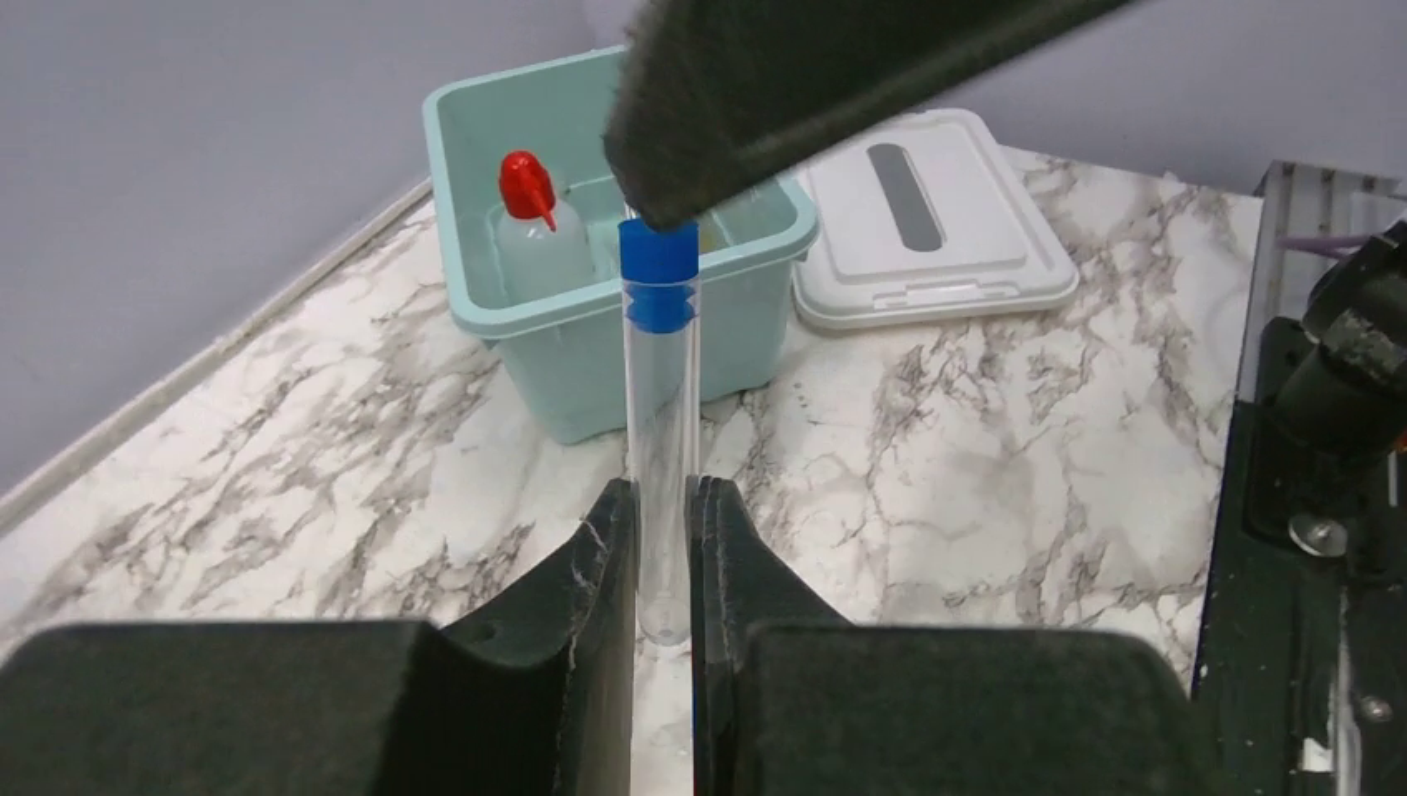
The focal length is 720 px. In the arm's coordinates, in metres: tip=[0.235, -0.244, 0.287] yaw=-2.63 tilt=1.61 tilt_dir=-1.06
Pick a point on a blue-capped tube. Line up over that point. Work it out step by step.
Blue-capped tube: at (657, 252)
Spot straight below the gripper: (675, 497)
Offset right in the picture ≈ 0.005 m (measured in the arm's xy plane; from this camera angle, the point appears left of the landing spot)
Offset up in the picture ≈ 0.004 m
Picture right, in the arm's axes = (cos(yaw), sin(yaw)) = (cos(-2.63), sin(-2.63)) = (-0.872, -0.490)
Picture up, in the arm's axes = (-sin(yaw), cos(yaw)) = (0.490, -0.872)
Move = offset right × picture right + offset up × picture up = 0.005 × (-0.872, -0.490) + 0.004 × (0.490, -0.872) = (-0.002, -0.006) m
New position = tip + move = (0.235, -0.244) + (-0.002, -0.006) = (0.233, -0.250) m
Length of the move = √((-0.002)² + (-0.006)²) = 0.006 m
Lined up before moving (within 0.02 m)? 0.006 < 0.02, so yes
